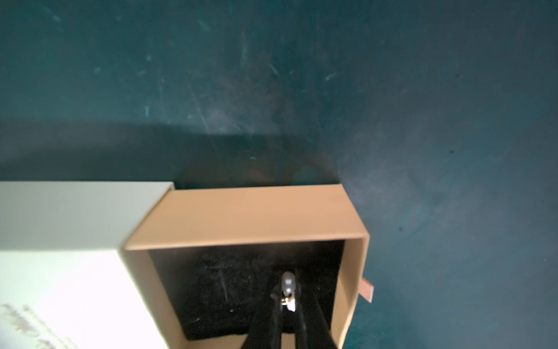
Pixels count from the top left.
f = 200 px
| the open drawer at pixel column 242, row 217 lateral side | Left. |
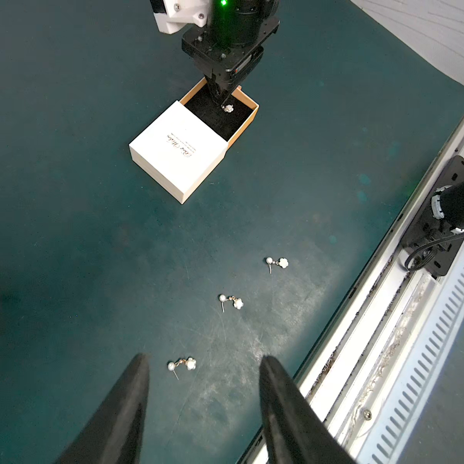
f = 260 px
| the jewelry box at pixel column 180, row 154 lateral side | Left. |
